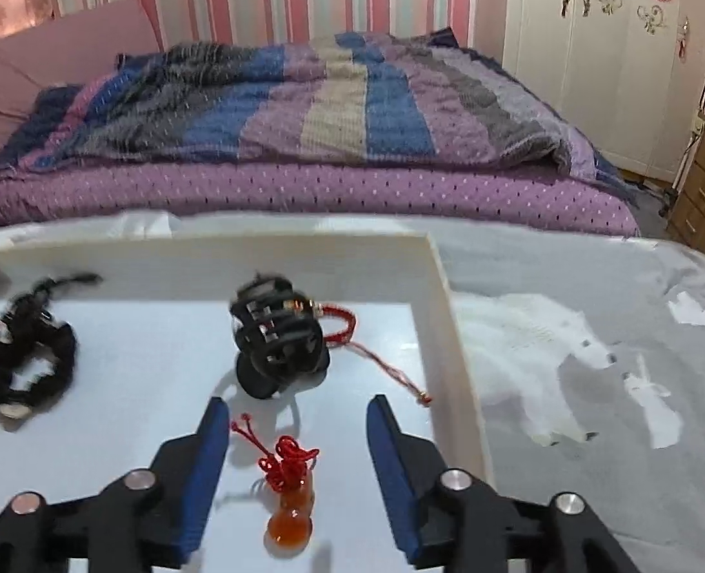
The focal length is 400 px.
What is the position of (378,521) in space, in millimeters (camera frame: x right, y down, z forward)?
(14, 97, 145)

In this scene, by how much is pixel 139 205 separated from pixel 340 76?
35.08 inches

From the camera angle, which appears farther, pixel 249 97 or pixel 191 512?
pixel 249 97

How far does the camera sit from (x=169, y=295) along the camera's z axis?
22.6 cm

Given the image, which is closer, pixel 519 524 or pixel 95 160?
pixel 519 524

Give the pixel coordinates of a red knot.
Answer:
[289, 500]

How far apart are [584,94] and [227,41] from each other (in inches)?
90.91

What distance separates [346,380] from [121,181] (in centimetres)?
97.6

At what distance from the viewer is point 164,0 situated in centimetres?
198.9

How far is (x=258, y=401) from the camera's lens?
0.597 ft

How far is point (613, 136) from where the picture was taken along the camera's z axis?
198.4 cm

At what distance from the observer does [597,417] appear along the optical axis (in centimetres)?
17.9

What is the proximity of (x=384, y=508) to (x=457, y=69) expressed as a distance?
1.817m

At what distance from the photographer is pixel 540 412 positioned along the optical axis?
18.3cm

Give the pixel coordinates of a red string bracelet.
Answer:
[352,320]

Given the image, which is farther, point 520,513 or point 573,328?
point 573,328

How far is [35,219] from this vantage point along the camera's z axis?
887mm

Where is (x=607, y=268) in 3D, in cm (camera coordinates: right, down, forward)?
(20.5, -1.6, 27.0)

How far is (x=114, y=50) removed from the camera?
5.698 ft
